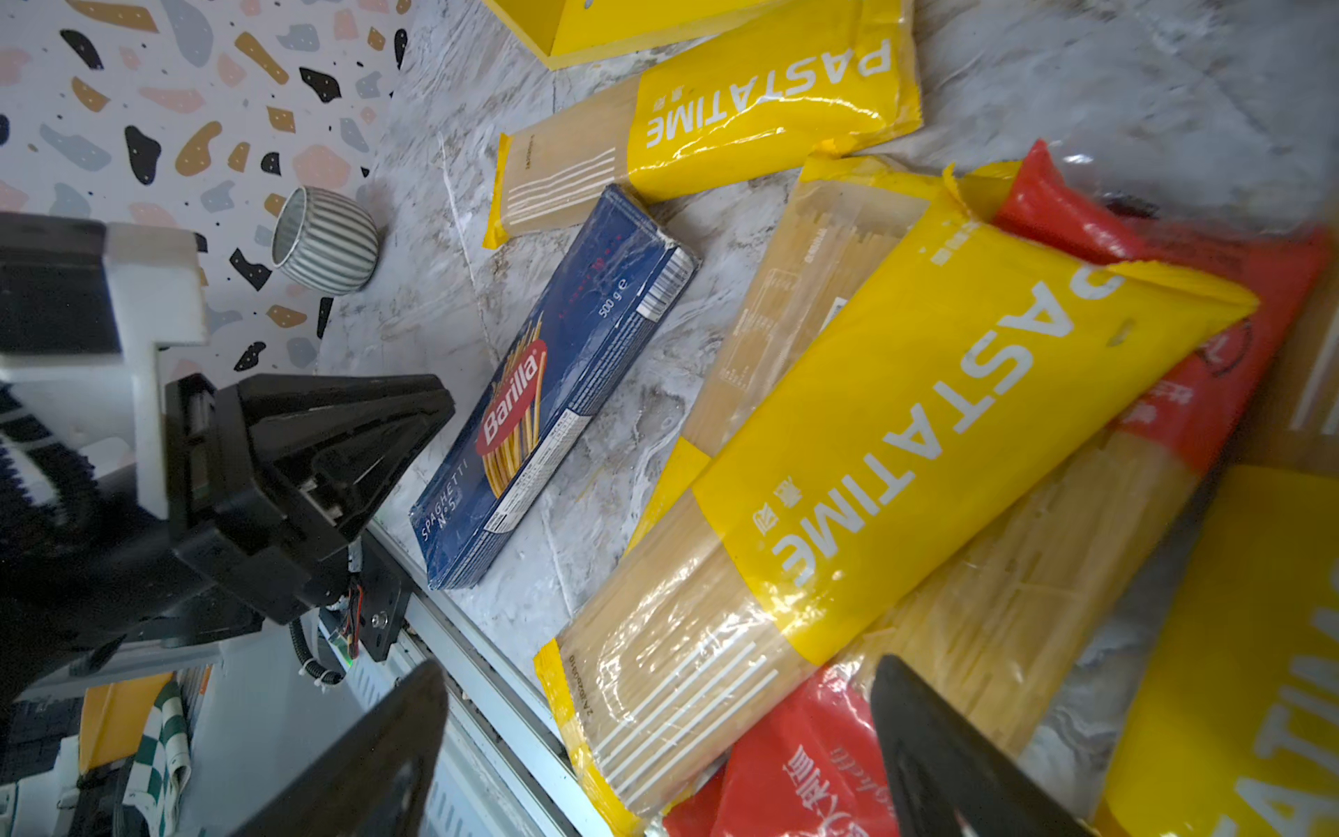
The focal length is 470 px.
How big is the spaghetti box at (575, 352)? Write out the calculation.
Real span ≈ 26.9 cm
Edge pixels: (432, 588), (655, 222)
Span in the image = √((655 − 432)² + (588 − 222)²) = 429 px
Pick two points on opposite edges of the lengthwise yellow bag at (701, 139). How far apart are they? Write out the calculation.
Real span ≈ 7.4 cm
Edge pixels: (679, 55), (714, 186)
Span in the image = √((714 − 679)² + (186 − 55)²) = 136 px
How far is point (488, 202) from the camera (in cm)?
41.9
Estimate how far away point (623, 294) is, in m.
0.265
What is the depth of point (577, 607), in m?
0.290
